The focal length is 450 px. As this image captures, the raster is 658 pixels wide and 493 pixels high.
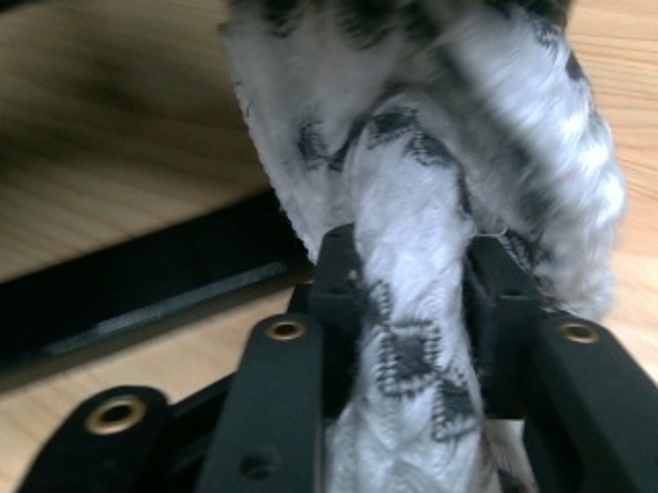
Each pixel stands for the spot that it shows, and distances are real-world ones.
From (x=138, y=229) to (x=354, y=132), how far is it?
8.8cm

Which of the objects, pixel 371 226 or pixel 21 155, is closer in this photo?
pixel 371 226

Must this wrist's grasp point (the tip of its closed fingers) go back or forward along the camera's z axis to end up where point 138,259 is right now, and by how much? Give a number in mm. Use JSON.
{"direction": "forward", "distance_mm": 29}

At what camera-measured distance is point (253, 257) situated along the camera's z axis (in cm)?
12.8

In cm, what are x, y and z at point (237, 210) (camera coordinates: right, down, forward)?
(-2.8, -1.1, 14.4)

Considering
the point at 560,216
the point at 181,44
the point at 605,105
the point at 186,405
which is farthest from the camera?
the point at 181,44

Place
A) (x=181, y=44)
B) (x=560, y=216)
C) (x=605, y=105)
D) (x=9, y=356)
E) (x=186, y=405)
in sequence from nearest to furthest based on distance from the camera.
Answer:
(x=186, y=405)
(x=560, y=216)
(x=9, y=356)
(x=605, y=105)
(x=181, y=44)

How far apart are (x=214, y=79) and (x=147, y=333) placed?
10.7 centimetres

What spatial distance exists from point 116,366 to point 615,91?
0.189 meters

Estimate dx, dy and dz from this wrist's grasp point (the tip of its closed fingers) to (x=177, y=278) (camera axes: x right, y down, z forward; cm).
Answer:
(-6.3, 0.1, 2.3)

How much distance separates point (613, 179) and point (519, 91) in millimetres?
28

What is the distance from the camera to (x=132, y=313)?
12.9 centimetres

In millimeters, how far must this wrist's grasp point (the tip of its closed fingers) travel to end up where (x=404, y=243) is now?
33

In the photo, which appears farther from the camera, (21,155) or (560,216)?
(21,155)

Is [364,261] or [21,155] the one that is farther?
[21,155]

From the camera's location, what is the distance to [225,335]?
0.127m

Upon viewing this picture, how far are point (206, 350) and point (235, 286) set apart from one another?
19 millimetres

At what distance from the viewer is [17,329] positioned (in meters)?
0.132

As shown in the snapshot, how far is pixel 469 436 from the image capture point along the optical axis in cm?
6.7

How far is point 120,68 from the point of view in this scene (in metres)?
0.192

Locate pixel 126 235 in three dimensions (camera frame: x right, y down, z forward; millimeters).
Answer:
(-64, -4, 148)

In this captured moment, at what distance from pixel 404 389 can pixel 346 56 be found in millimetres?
63

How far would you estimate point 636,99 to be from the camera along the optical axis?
0.499 ft

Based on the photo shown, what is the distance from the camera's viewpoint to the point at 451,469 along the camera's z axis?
0.211 ft

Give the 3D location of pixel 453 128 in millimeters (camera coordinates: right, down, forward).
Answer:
(25, -24, 89)

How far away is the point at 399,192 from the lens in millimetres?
83

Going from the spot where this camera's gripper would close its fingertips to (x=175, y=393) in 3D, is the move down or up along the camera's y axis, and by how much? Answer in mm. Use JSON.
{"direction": "down", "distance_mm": 30}
